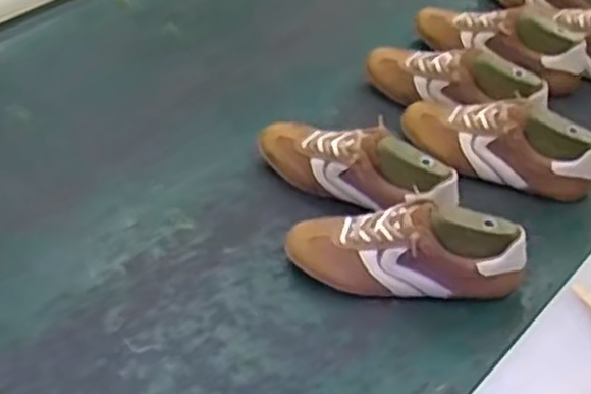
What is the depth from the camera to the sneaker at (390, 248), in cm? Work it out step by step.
Edge pixels: (285, 245), (527, 251)
True span across the line of sight ≈ 25.9 cm
Span in the image = √((527 - 285)² + (251 - 245)²) = 242 px
Focal length ≈ 760 px
Depth = focal length × true span / span in the image = 760 × 25.9 / 242 = 81.3 cm
